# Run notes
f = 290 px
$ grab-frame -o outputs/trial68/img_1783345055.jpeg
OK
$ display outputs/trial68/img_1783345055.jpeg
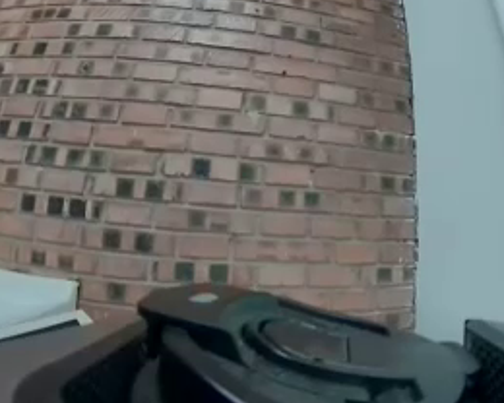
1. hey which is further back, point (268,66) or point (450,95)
Point (268,66).
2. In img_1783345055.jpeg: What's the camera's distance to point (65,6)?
Approximately 72.0 centimetres.
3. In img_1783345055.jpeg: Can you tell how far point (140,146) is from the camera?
Approximately 69.0 centimetres.
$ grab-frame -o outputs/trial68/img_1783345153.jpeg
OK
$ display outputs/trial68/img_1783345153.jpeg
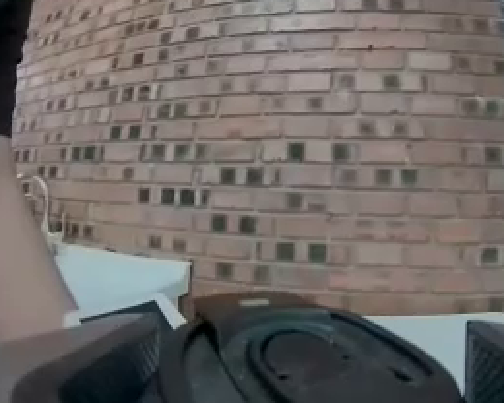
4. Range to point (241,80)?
Approximately 73.8 centimetres.
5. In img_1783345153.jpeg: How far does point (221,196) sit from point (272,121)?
Approximately 22.7 centimetres.
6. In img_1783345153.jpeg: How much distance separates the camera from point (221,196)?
Approximately 74.5 centimetres.
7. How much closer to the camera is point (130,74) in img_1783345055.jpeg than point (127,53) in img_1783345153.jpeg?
17.1 centimetres.
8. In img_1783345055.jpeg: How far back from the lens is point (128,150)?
Approximately 68.8 centimetres.
